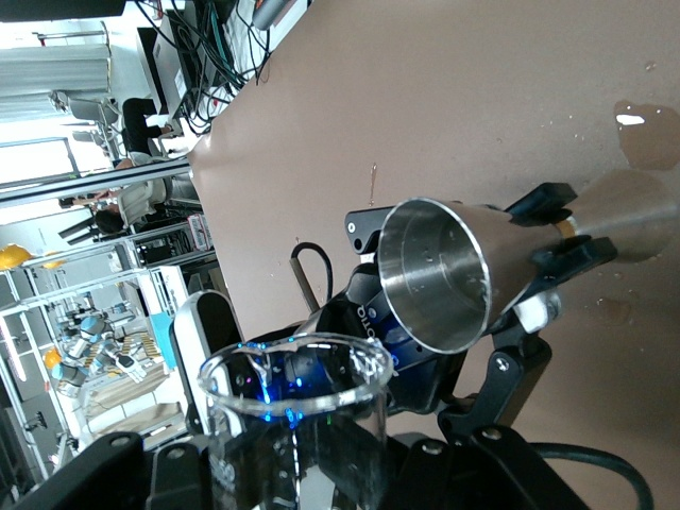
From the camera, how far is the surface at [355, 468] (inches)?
4.0 inches.
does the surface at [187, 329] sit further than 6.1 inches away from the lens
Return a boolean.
True
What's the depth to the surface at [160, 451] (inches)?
4.0 inches.
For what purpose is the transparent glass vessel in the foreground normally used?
It is normally used to hold liquids.
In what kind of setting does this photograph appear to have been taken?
An indoor robotics laboratory or workshop.
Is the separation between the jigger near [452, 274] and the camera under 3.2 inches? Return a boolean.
False
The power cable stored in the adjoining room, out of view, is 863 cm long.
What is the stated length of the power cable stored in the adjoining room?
863 cm
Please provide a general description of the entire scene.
The view is turned on its side and shows a clear glass vessel in the foreground beside a shiny metal cup held by black gripper fingers. Behind them is a light brown surface with small puddles and droplets of liquid. The background contains tangled cables, seated people, metal framing and other robotic equipment.
